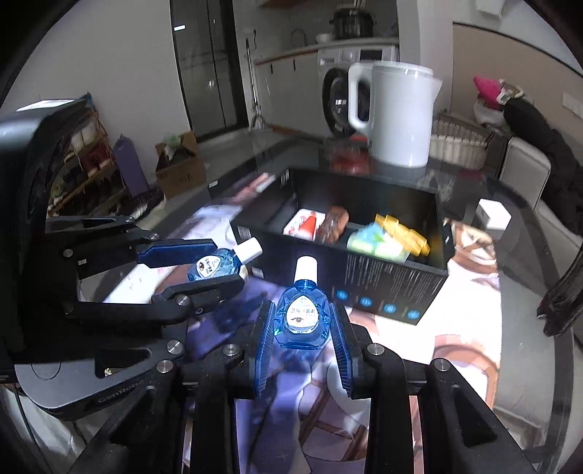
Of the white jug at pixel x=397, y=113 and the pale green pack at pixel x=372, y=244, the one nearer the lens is the pale green pack.
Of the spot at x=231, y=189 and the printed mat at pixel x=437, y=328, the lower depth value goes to the printed mat at pixel x=437, y=328.
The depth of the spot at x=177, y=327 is nine centimetres.
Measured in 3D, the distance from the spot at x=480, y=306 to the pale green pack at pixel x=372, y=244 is fourteen centimetres.
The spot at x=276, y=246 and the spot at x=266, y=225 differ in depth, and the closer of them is the spot at x=276, y=246.
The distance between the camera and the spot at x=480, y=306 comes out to eighteen centimetres.
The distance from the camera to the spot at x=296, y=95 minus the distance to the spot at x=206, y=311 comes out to one hundred fifty-three centimetres.
